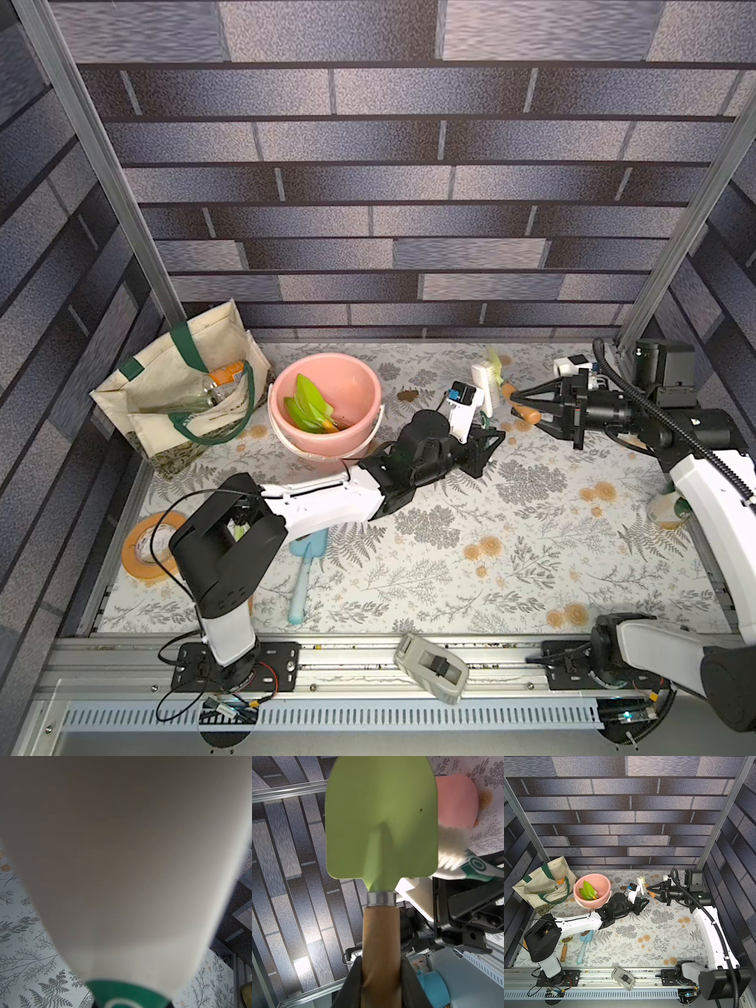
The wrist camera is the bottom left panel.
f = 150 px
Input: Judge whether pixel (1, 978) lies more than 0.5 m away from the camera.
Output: no
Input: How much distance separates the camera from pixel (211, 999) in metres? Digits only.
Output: 0.067
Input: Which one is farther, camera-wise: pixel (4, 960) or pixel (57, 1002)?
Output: pixel (4, 960)
